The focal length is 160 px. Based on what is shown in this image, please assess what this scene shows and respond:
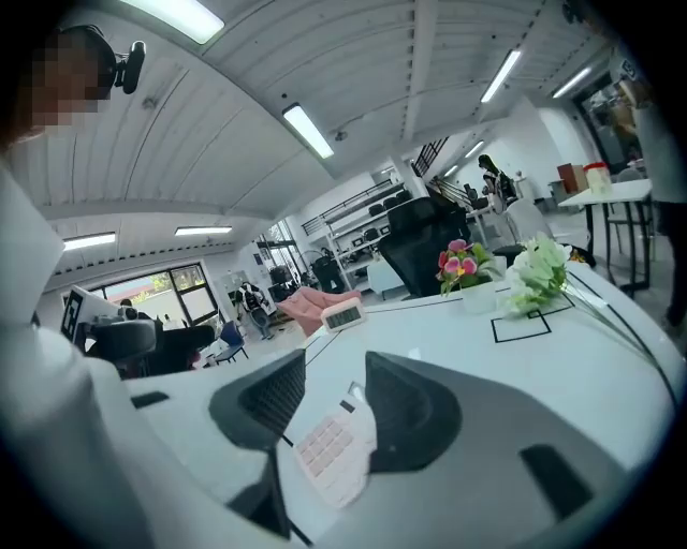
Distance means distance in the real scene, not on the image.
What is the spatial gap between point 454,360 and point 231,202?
361.8cm

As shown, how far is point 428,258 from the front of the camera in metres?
0.803

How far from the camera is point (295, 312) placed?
55.00 inches

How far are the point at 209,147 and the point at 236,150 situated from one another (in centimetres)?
36.1

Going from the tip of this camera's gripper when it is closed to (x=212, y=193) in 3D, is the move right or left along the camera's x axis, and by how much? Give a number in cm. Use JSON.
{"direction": "left", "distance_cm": 204.6}

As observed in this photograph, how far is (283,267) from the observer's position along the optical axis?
13.828 ft

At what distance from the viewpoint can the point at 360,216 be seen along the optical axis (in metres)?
3.450

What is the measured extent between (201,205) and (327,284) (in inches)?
108.59

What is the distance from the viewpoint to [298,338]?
2695mm

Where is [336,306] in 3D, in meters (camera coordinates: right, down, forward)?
(0.001, 0.104, 0.518)

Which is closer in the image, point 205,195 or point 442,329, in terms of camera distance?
point 442,329

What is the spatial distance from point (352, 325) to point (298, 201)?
12.564 ft

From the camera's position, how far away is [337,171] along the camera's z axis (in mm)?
3338

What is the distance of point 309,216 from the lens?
4262mm

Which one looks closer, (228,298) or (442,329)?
(442,329)

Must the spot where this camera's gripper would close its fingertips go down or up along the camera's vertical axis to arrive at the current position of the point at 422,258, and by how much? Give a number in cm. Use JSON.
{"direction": "up", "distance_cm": 13.6}

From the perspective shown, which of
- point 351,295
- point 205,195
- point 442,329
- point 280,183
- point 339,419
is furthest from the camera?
point 280,183

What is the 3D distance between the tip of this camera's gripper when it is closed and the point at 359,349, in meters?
0.298

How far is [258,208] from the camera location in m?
3.363

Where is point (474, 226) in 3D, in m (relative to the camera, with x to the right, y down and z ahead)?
(2.795, -0.959, 2.607)

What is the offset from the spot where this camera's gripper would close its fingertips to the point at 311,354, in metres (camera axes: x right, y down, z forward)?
(-0.063, 0.180, 0.332)

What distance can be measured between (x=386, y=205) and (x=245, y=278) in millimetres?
4151

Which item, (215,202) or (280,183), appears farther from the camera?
(280,183)

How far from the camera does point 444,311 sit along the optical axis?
0.339m

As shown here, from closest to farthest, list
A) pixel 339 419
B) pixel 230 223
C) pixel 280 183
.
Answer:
pixel 339 419
pixel 280 183
pixel 230 223

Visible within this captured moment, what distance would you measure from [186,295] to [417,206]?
4724 millimetres

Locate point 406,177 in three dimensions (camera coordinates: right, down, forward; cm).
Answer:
(149.7, -207.2, 300.0)
